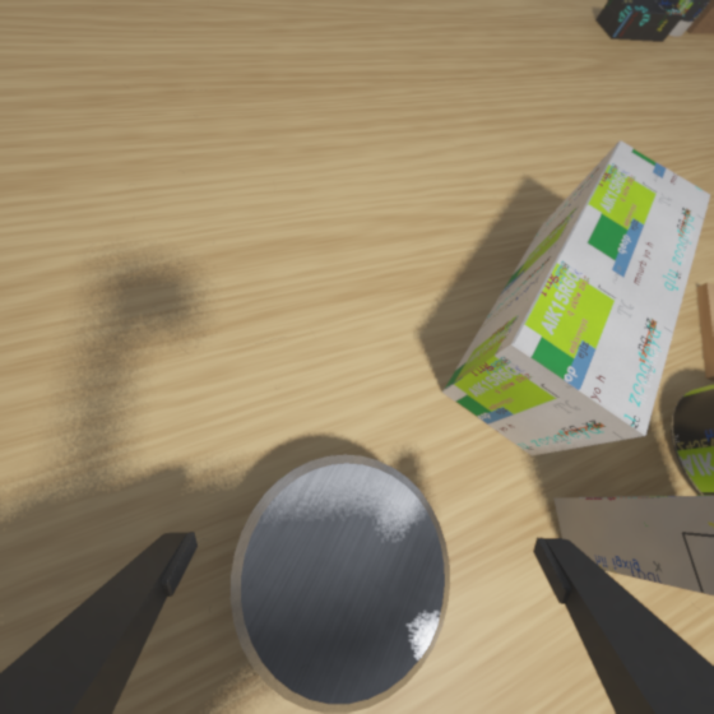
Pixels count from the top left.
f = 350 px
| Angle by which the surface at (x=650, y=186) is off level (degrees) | 0 |
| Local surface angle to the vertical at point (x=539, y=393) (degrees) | 0 |
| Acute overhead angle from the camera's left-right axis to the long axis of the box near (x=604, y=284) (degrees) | 55 |
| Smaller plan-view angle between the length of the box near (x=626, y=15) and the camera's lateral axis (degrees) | 17 |
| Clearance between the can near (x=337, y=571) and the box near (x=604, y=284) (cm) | 5.9 |
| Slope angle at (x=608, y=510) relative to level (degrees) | 90 |
